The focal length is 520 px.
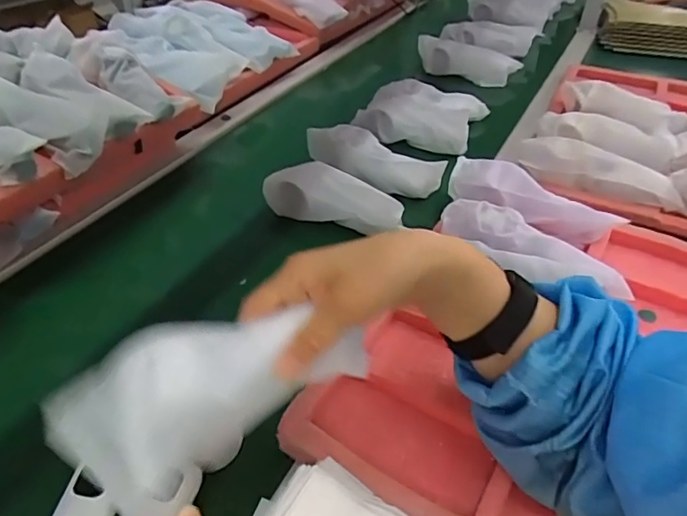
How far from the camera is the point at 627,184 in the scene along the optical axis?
659mm

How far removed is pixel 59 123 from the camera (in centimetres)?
59.0

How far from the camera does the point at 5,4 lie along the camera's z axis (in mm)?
2227

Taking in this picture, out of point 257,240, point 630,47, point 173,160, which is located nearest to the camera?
point 257,240

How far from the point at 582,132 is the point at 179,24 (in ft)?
2.17

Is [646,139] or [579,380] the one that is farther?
[646,139]

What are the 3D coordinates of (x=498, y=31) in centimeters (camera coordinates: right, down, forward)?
(31.3, -45.8, 106.0)

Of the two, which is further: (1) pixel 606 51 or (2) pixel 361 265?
(1) pixel 606 51

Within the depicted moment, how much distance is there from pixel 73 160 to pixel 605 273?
0.57 meters

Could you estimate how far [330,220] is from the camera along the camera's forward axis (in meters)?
0.64

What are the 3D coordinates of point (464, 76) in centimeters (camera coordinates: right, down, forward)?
(23.1, -34.6, 99.7)

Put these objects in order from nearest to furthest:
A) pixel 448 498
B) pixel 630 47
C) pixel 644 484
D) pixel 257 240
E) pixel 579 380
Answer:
pixel 644 484 < pixel 579 380 < pixel 448 498 < pixel 257 240 < pixel 630 47

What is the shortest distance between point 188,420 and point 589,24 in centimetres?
130.3

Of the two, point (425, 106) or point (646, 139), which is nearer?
point (646, 139)

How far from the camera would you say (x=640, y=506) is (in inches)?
11.07

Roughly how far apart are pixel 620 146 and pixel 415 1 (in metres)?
0.82

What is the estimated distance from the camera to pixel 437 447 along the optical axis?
0.42m

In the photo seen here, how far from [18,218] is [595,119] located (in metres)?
0.74

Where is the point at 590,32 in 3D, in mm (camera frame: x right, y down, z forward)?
(551, -504, 1171)

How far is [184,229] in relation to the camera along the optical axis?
0.79 metres

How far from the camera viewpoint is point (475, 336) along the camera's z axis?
35.2 cm

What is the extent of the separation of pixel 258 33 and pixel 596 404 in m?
0.85

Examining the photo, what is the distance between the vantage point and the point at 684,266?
1.920ft
